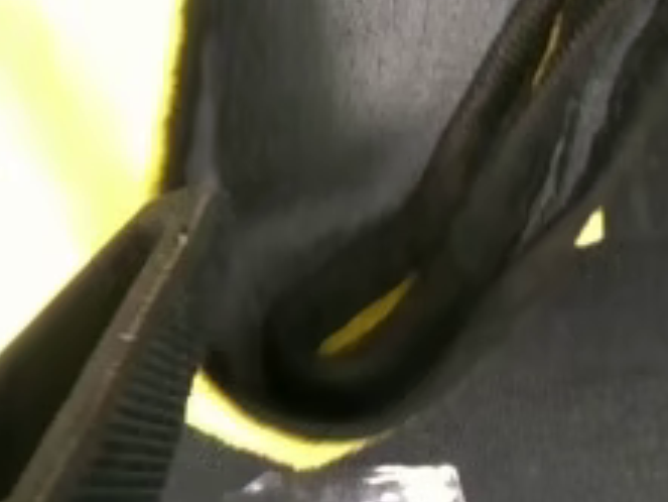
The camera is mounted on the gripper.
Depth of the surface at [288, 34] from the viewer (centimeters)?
18.3 cm
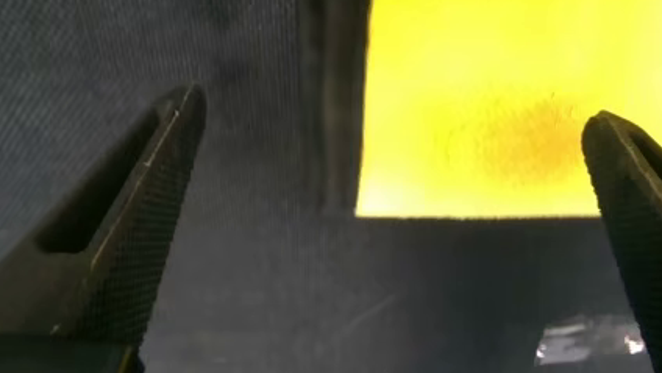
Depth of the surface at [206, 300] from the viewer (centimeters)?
19.4 cm
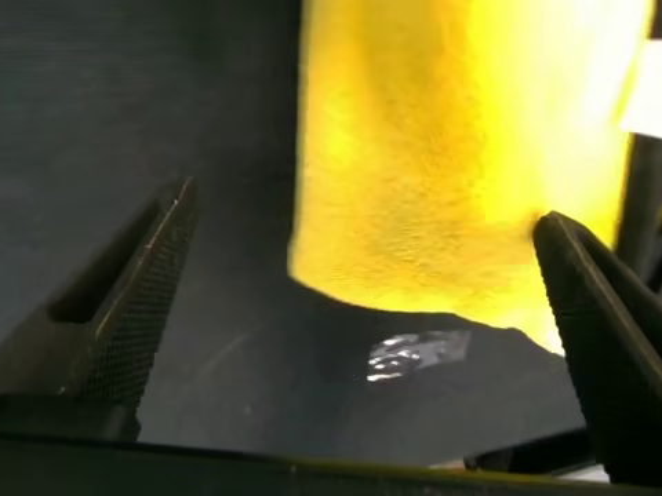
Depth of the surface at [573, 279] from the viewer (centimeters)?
10.1 cm
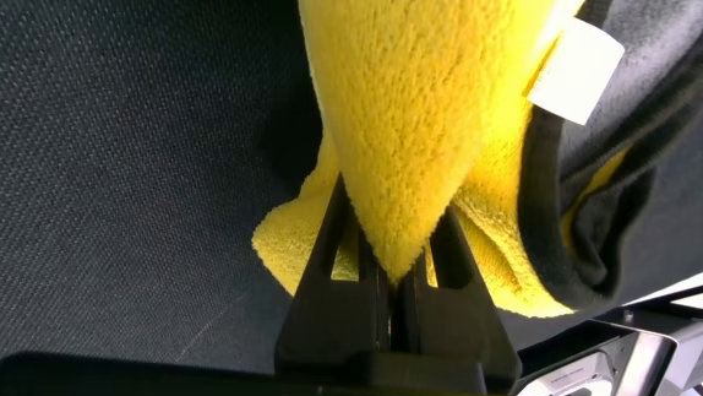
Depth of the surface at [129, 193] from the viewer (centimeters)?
12.1 cm
